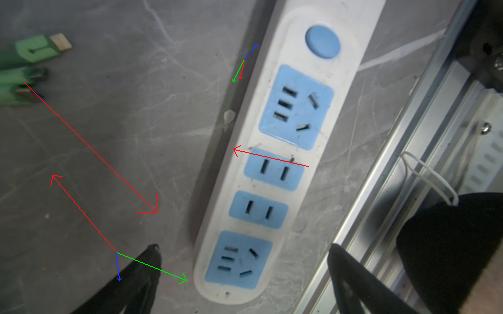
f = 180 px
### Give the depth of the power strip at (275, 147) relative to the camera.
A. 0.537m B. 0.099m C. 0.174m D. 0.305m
B. 0.099m

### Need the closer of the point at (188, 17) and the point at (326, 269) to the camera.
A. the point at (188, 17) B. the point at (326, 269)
A. the point at (188, 17)

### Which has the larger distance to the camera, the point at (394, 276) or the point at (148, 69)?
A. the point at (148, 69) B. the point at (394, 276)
B. the point at (394, 276)

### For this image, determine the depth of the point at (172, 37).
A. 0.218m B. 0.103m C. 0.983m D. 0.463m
B. 0.103m

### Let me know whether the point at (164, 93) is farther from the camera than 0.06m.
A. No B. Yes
B. Yes

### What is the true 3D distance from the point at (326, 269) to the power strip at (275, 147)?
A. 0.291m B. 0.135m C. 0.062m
B. 0.135m

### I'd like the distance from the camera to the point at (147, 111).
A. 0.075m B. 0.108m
B. 0.108m

